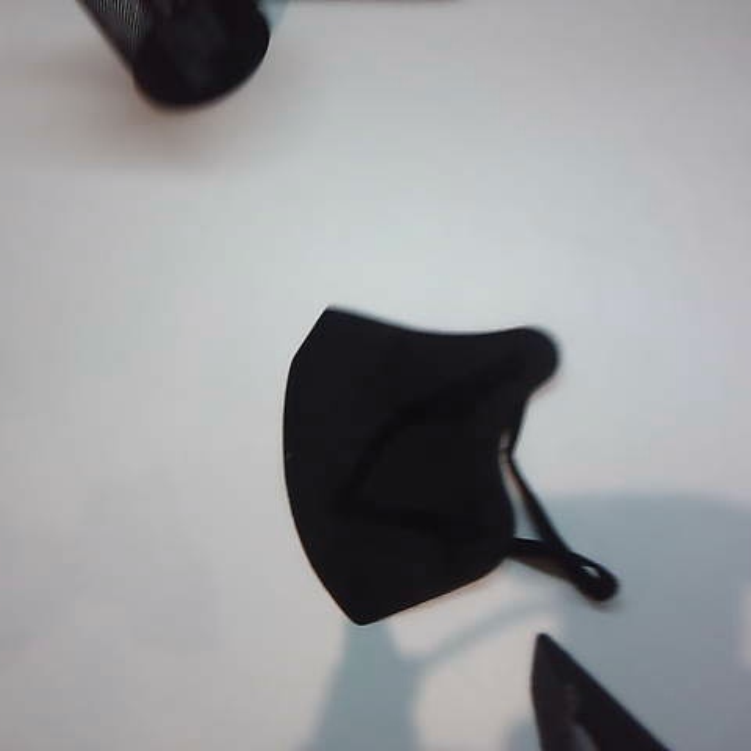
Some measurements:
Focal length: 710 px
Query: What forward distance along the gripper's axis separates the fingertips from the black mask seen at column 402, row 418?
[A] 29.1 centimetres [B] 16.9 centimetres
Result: B
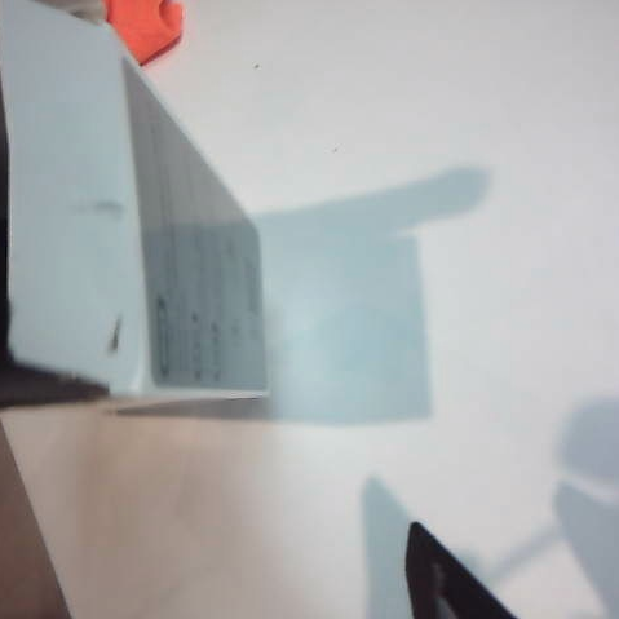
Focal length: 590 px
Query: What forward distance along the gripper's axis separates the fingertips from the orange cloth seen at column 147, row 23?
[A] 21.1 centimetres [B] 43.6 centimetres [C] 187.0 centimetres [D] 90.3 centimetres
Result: B
